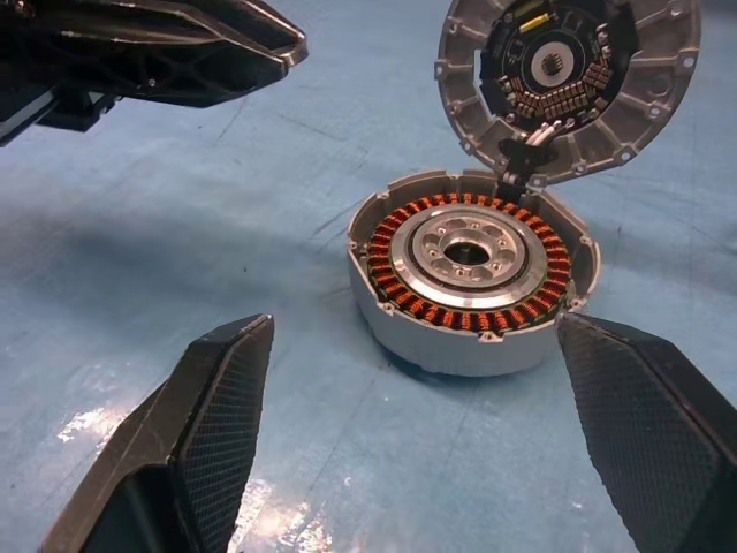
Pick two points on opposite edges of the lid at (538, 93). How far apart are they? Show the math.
Physical size: about 8.9 cm
Opposite edges: (440, 93), (684, 93)
Size in the image = 684 - 440 = 244 px
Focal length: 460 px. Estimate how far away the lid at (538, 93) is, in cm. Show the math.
Distance from the camera = focal length * physical size / size in the image = 460 * 8.9 / 244 = 16.8 cm
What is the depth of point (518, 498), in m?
0.140
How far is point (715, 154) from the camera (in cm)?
26.5
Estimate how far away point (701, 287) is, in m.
0.197
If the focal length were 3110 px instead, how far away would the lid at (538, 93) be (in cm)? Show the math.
Distance from the camera = focal length * physical size / size in the image = 3110 * 8.9 / 244 = 113.4 cm
